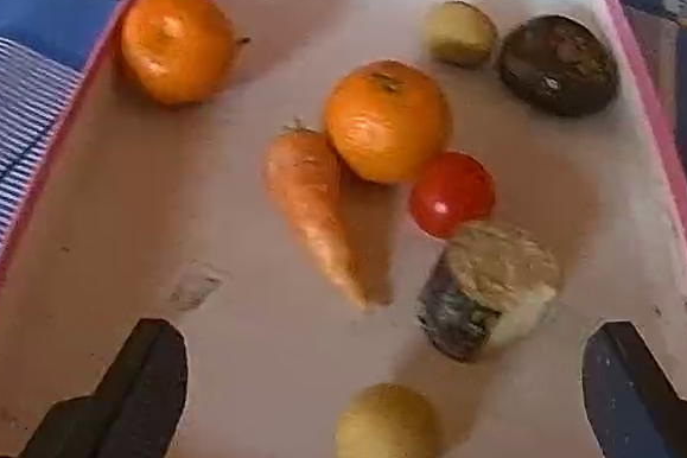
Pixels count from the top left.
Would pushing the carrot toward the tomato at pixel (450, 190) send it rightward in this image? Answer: yes
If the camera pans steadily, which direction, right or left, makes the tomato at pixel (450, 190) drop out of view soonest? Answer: left
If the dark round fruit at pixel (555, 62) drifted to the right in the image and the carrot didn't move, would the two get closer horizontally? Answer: no
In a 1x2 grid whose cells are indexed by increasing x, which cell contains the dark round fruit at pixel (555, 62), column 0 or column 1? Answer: column 1
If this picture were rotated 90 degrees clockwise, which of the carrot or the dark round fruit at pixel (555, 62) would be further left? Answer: the carrot
